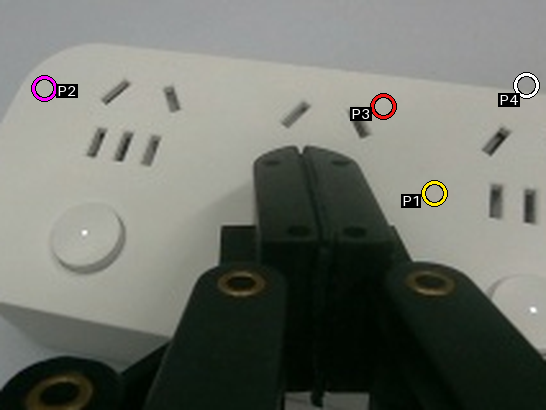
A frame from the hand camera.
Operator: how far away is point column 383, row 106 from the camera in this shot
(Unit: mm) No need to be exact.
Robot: 120
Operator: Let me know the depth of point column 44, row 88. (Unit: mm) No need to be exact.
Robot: 128
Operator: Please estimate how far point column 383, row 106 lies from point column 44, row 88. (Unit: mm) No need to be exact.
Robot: 77
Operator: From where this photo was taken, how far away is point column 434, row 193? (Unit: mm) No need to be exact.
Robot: 109
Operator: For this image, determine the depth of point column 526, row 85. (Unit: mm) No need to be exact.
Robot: 157
